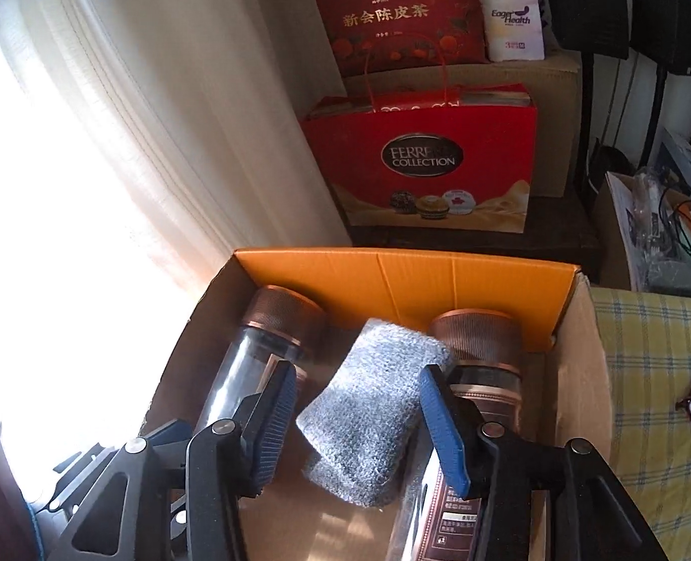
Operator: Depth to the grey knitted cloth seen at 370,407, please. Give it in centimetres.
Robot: Roughly 15.4 cm
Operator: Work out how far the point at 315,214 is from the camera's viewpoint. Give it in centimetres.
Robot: Roughly 38.9 cm
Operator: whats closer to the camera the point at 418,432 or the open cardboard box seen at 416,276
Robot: The point at 418,432
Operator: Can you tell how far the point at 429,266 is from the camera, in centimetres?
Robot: Roughly 16.8 cm
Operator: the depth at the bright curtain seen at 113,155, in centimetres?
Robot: Roughly 15.3 cm
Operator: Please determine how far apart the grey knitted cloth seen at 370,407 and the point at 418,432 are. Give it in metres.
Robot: Roughly 0.029 m
